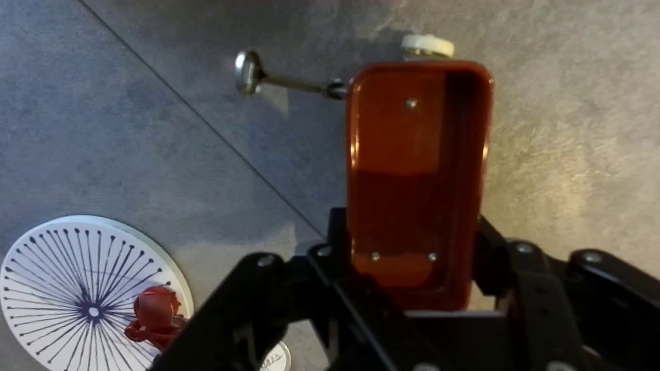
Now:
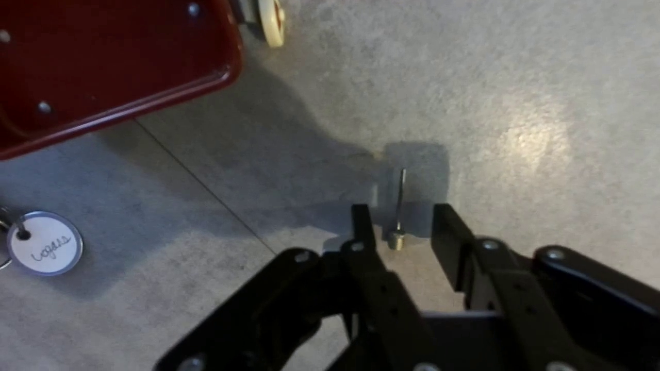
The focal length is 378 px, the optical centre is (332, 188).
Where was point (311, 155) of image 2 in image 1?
hidden
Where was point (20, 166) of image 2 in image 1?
hidden
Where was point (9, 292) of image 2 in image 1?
out of view
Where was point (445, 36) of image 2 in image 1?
[621, 190]
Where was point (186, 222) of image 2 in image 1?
hidden
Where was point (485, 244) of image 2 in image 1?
on the gripper
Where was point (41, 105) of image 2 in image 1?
hidden
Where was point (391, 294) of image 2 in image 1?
on the gripper
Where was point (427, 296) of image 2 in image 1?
out of view
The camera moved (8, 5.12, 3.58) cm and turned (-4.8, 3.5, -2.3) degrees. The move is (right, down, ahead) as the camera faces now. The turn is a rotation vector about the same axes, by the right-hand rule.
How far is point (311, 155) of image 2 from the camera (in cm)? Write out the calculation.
Match in image 1: hidden, so can't triangulate
Estimated depth ≈ 16.7 cm
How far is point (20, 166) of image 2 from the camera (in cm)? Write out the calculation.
Match in image 1: hidden, so can't triangulate
Estimated depth ≈ 17.2 cm
